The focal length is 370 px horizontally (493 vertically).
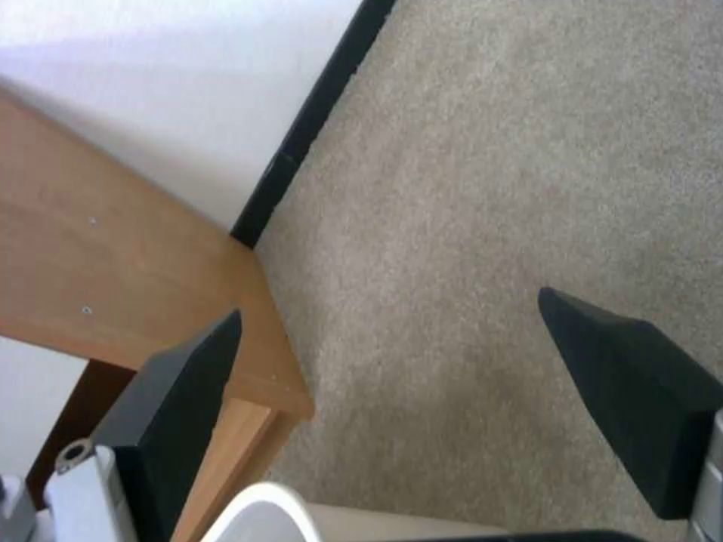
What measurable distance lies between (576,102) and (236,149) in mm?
521

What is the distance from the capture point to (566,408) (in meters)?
0.337

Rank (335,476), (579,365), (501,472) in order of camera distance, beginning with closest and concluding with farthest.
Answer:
(579,365) < (501,472) < (335,476)

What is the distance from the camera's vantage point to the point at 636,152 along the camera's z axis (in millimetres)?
361

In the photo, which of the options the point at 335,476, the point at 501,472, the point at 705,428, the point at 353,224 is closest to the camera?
the point at 705,428

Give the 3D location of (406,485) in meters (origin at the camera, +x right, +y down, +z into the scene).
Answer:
(0.050, 0.180, 0.406)

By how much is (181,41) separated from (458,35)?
16.26 inches

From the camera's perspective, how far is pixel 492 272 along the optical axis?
16.36 inches

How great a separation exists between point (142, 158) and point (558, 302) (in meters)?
0.636

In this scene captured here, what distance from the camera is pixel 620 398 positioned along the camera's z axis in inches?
3.47

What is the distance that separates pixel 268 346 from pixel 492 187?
1.133ft

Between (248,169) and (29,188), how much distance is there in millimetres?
334

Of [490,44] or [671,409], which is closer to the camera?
[671,409]

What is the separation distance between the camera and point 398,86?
1.964ft

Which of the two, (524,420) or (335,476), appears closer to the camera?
(524,420)

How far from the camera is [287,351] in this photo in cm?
56.0

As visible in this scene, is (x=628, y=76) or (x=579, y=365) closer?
(x=579, y=365)

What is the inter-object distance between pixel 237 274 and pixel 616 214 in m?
0.524

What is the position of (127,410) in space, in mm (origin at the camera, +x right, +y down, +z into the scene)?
(-51, 23, 79)

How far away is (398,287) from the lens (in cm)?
48.8

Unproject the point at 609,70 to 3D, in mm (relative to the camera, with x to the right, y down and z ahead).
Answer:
(274, -166, 400)

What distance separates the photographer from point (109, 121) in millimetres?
535

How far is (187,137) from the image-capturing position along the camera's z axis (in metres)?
0.598
